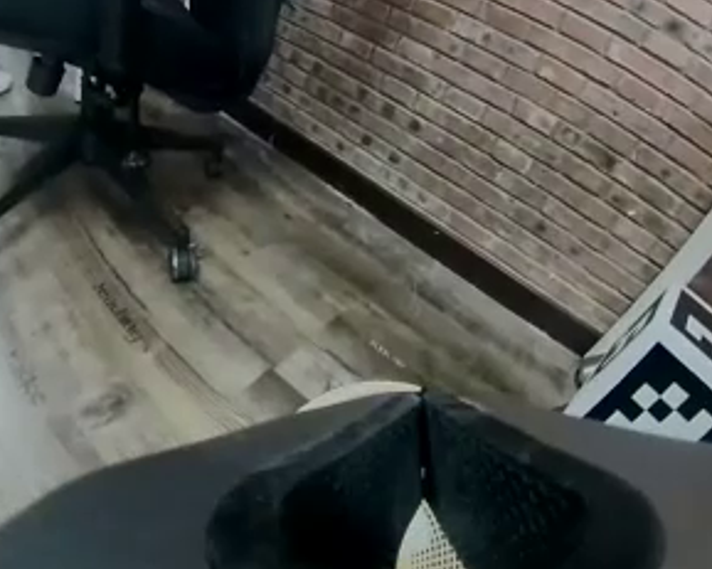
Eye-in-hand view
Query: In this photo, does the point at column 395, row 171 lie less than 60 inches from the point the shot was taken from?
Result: Yes
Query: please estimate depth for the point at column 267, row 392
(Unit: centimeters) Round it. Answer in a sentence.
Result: Relative to the camera, the point at column 267, row 392 sits at a depth of 63 centimeters.
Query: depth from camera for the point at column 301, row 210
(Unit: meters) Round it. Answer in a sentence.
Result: The camera is separated from the point at column 301, row 210 by 1.02 meters.
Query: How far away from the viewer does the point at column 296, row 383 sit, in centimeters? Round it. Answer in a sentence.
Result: From where the picture was taken, the point at column 296, row 383 is about 66 centimeters away.
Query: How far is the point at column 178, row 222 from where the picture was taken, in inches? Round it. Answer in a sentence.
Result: The estimated depth of the point at column 178, row 222 from the camera is 27 inches.
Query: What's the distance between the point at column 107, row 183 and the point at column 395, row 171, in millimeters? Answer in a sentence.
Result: distance from the point at column 107, row 183 to the point at column 395, row 171 is roughly 754 millimeters
